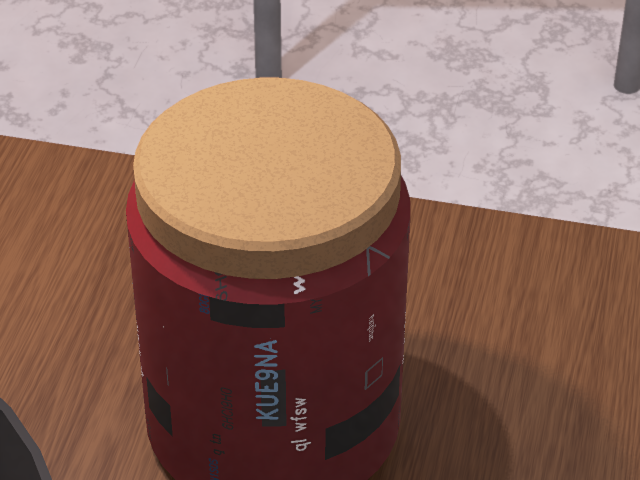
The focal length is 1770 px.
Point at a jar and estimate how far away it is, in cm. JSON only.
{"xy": [270, 283], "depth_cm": 51.8}
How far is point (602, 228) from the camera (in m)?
0.69
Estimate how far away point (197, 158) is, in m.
0.54
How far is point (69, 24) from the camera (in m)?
1.96
